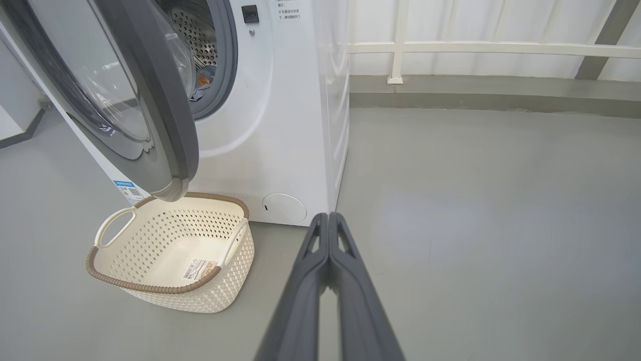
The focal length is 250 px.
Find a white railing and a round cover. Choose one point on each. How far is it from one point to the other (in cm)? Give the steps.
White railing: pixel (481, 48), depth: about 100.3 cm
Round cover: pixel (285, 207), depth: about 55.8 cm
Difference in the image plane: about 95.2 cm
Depth difference = 100.3 - 55.8 = 44.5 cm
Distance = sqrt(difference in the image plane^2 + depth difference^2) = sqrt(95.2^2 + 44.5^2) = 105.1 cm
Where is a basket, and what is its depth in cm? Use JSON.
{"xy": [150, 289], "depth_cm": 37.2}
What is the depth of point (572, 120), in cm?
93.9
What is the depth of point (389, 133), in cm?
95.8
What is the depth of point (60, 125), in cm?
128.0
